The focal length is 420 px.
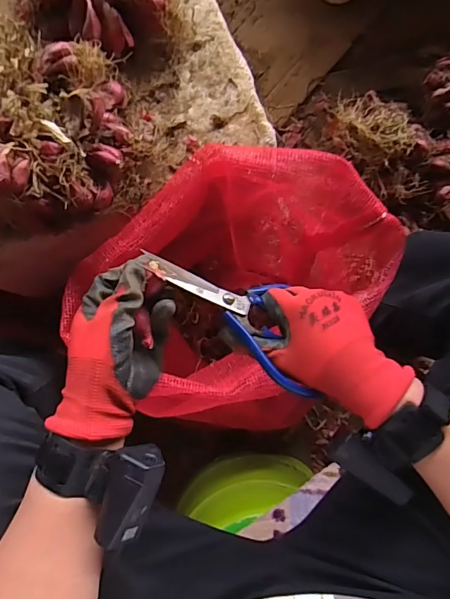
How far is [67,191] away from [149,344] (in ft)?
0.701

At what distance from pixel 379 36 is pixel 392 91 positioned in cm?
15.6

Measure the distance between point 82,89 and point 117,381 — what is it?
1.032 ft

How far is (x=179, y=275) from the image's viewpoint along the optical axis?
36.8 centimetres

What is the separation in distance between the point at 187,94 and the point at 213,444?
576 mm

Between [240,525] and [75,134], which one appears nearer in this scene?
[75,134]

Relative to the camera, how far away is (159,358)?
15.03 inches

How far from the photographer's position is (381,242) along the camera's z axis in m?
0.517

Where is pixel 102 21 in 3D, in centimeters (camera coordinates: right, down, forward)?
(-14.5, -32.9, 49.1)

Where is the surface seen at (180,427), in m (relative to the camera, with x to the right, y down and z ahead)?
(-0.080, 0.226, 0.752)

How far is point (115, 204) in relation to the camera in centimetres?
51.2

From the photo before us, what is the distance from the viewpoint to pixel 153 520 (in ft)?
1.351

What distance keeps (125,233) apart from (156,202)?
5.3 cm

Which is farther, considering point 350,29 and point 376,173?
point 350,29

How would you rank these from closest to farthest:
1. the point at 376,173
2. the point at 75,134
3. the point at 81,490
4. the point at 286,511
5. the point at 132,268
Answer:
the point at 81,490 < the point at 132,268 < the point at 75,134 < the point at 286,511 < the point at 376,173

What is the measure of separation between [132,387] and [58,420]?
2.31 inches

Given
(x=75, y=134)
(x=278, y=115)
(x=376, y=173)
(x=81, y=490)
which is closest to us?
(x=81, y=490)

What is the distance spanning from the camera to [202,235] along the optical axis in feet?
2.262

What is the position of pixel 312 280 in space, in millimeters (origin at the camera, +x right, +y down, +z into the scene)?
(130, -29, 627)

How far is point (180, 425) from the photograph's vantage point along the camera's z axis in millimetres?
751

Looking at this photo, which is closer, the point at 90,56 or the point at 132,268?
the point at 132,268

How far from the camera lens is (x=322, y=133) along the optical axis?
88.7cm

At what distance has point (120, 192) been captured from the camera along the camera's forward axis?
51.1cm
